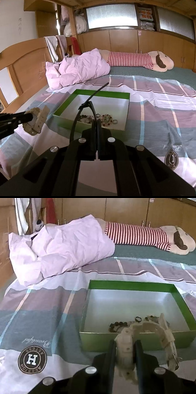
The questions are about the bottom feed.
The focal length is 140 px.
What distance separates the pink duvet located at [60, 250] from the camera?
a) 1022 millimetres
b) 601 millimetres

b) 601 millimetres

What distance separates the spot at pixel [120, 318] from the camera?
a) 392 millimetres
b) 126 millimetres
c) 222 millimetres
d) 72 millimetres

a) 392 millimetres

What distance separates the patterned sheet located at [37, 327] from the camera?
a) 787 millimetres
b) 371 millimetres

b) 371 millimetres

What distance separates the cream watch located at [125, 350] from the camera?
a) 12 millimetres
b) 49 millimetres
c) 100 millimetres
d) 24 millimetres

c) 100 millimetres

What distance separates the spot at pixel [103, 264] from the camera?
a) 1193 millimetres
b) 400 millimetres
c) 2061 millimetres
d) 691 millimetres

d) 691 millimetres

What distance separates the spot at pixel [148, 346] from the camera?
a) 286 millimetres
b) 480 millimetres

a) 286 millimetres

